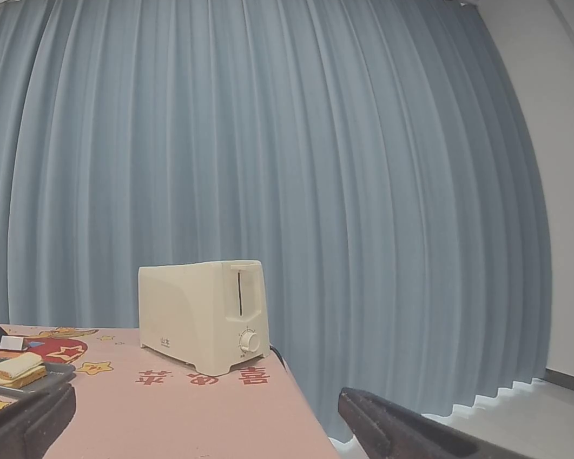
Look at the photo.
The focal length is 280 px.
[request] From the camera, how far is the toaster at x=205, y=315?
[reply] 1.2 feet.
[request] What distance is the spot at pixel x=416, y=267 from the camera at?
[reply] Its depth is about 4.5 feet.
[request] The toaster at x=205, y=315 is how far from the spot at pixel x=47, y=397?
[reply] The distance is about 1.0 feet.
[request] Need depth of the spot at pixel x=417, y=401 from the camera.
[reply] Somewhere near 4.3 feet.
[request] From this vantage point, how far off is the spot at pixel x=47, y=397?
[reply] About 0.2 feet.
